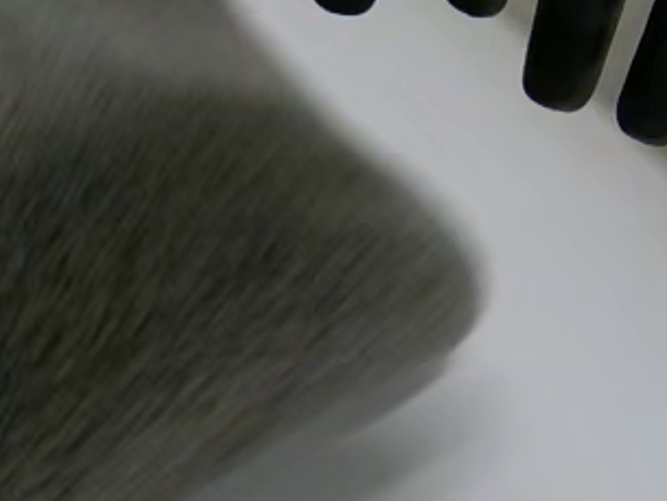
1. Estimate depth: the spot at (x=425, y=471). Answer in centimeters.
32.3 centimeters
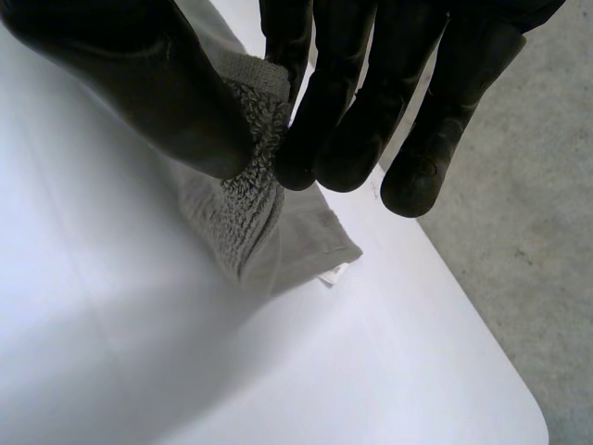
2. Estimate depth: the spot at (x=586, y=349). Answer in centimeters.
51.9 centimeters
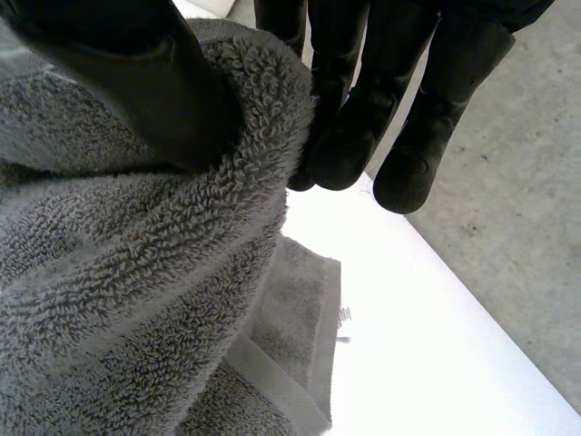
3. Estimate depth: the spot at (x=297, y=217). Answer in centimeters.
49.2 centimeters
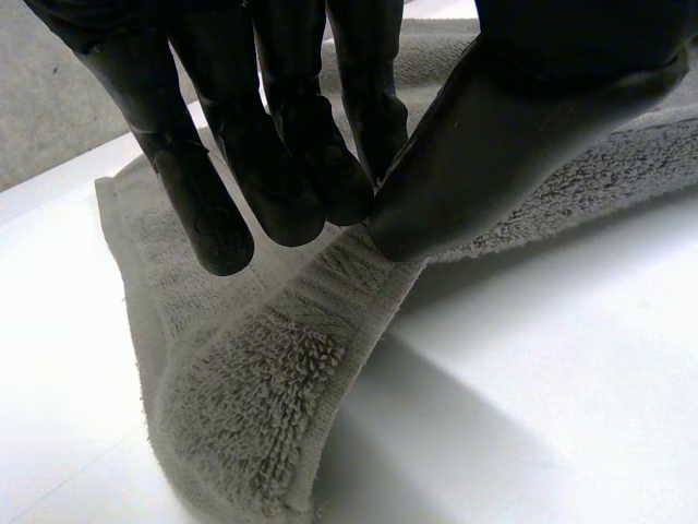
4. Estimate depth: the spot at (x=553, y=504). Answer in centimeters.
15.8 centimeters
